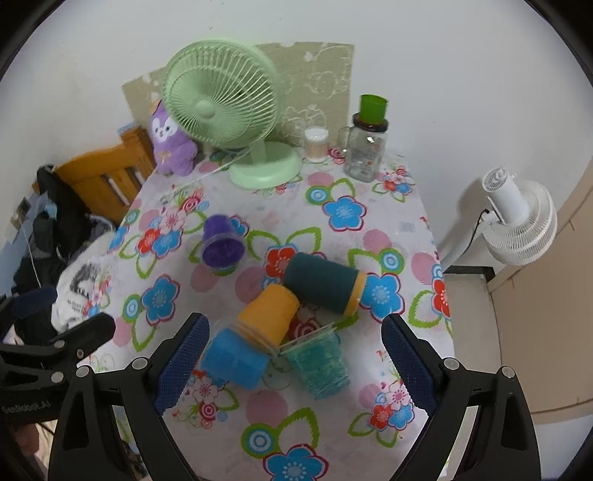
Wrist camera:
- The surface at <399, 172> closer than 30 inches to the lens?
= Yep
- How long would a straight line from the purple cup at <221, 246> to the orange cup at <270, 312> be? [inches]
= 6.0
- How far does the camera sit from the dark teal cup at <323, 283>? [inches]
= 11.6
- Which is the far one, the surface at <407, 256> or the blue cup at <234, 358>?
= surface at <407, 256>
